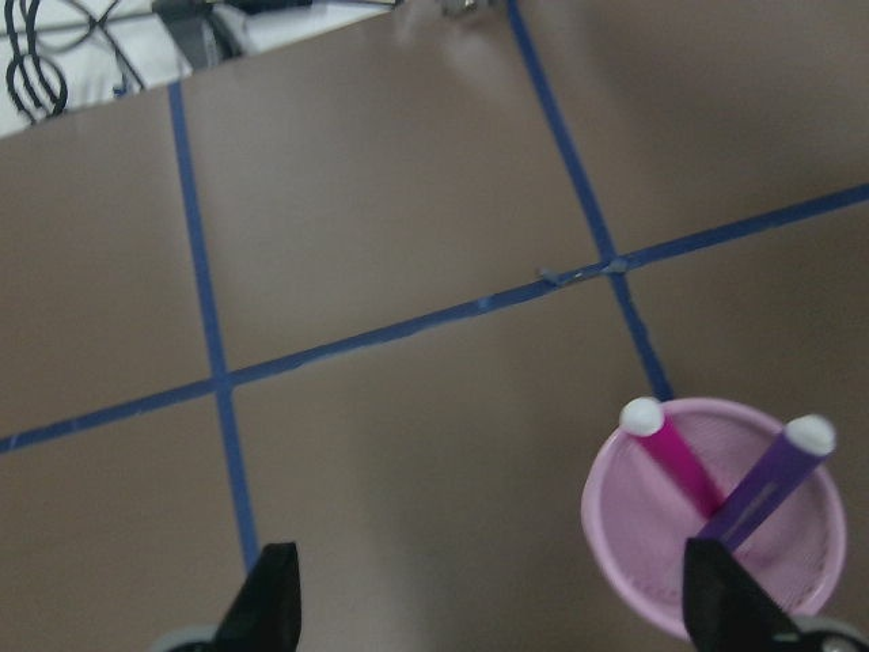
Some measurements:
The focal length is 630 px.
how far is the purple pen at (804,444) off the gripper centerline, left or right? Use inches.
right: 5.3
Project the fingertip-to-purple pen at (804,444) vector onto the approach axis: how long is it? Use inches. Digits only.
3.7
